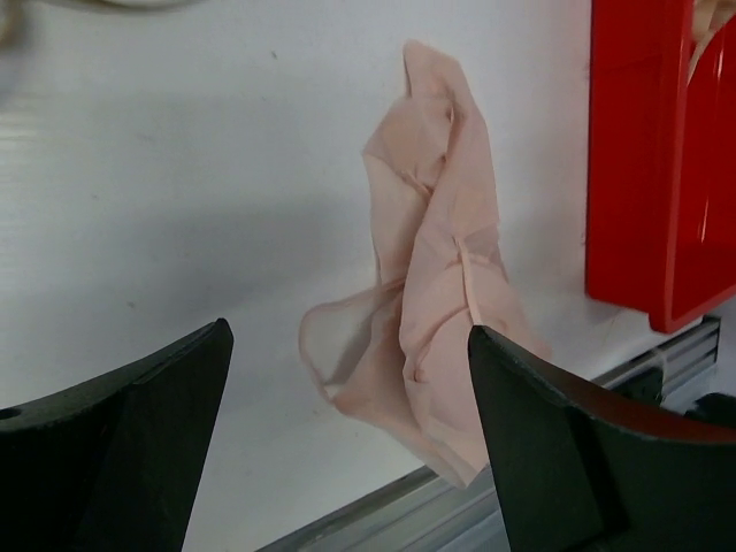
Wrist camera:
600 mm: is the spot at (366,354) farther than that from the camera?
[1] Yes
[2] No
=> [2]
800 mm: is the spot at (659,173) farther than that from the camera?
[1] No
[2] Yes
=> [1]
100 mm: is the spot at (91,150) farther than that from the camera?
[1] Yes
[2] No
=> [1]
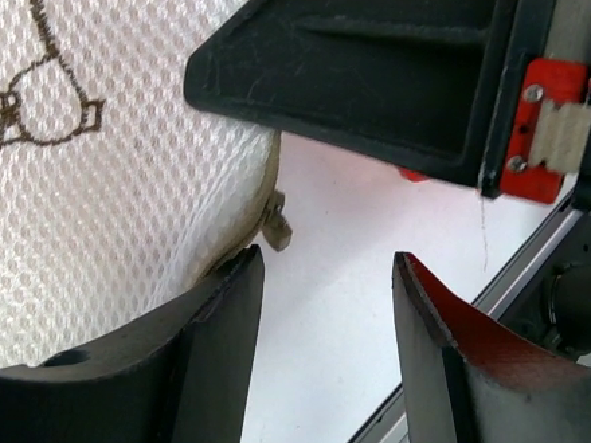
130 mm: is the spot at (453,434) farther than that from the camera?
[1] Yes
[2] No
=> [2]
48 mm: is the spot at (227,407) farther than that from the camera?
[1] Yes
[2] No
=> [1]
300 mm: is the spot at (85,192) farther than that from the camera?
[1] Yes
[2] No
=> [2]
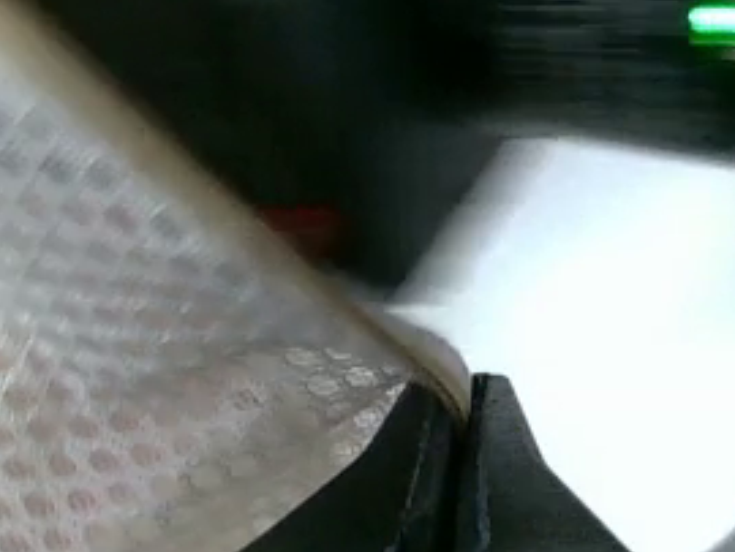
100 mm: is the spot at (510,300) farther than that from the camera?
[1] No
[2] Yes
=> [2]
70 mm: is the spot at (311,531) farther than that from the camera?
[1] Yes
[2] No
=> [1]
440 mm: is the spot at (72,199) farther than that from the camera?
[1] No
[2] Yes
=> [1]
